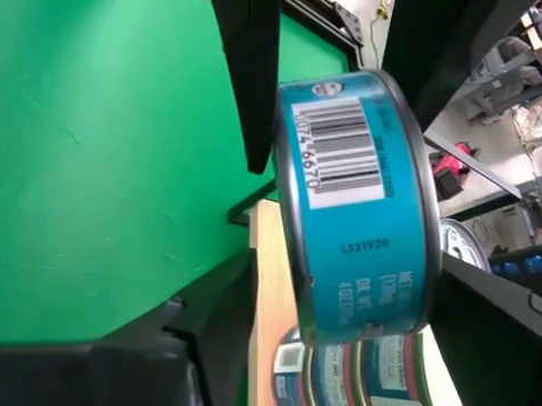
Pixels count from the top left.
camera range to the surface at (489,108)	291.0cm
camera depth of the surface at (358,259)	8.3cm
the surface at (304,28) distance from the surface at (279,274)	40.3cm
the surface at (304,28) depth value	54.2cm
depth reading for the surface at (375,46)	64.9cm
